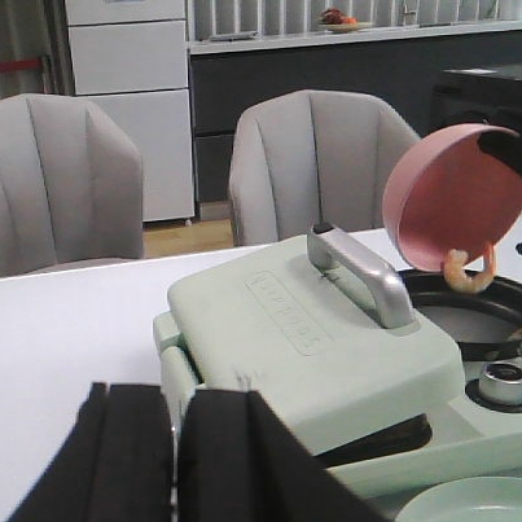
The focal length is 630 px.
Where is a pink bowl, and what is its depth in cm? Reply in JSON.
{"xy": [450, 197], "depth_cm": 55.2}
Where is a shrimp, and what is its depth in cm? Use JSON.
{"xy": [464, 284], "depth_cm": 54.9}
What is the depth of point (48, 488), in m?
0.080
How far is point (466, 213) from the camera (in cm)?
55.7
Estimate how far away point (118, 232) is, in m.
1.784
